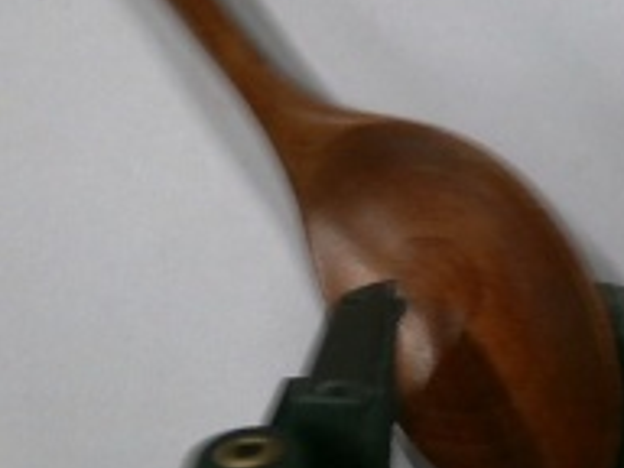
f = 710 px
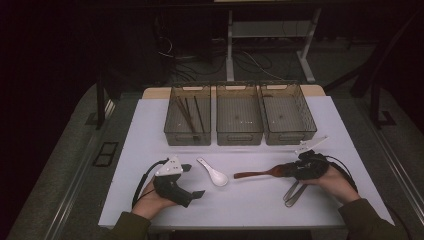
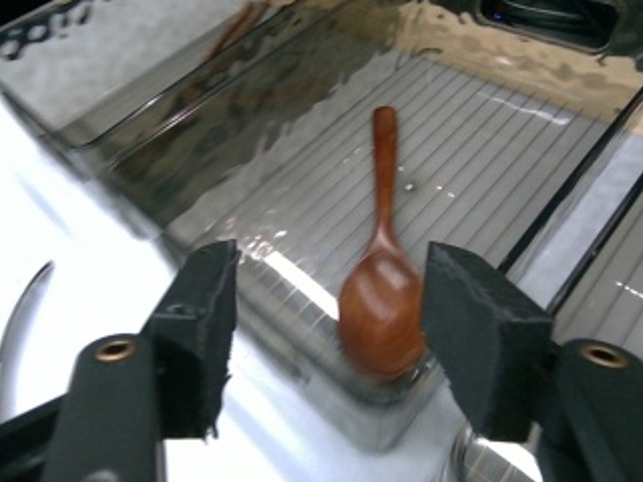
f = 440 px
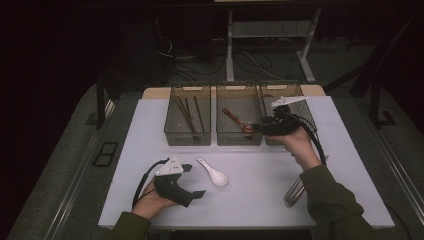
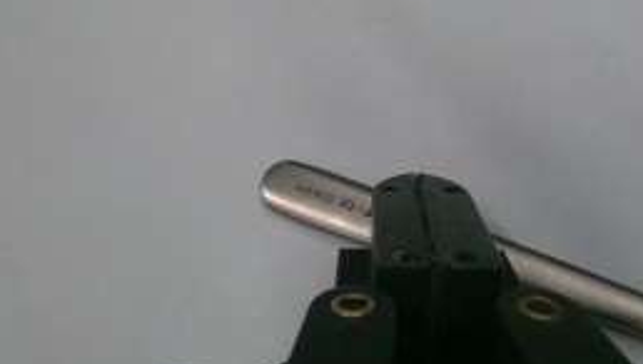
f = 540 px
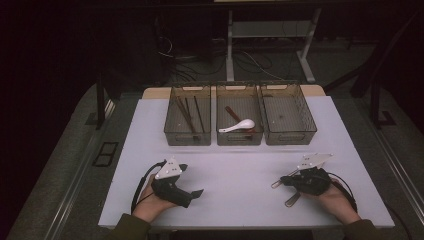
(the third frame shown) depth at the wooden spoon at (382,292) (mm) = 199
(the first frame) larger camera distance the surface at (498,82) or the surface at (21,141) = surface at (21,141)
